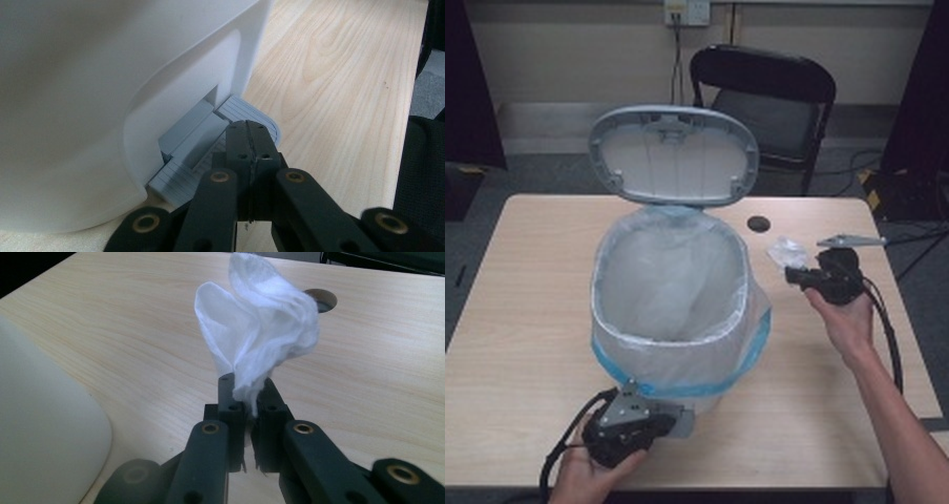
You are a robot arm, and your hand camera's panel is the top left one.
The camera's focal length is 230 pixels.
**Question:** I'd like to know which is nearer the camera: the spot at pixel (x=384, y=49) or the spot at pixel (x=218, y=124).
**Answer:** the spot at pixel (x=218, y=124)

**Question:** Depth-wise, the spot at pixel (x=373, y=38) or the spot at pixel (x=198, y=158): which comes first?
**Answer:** the spot at pixel (x=198, y=158)

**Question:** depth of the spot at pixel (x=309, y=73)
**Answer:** 17.4 centimeters

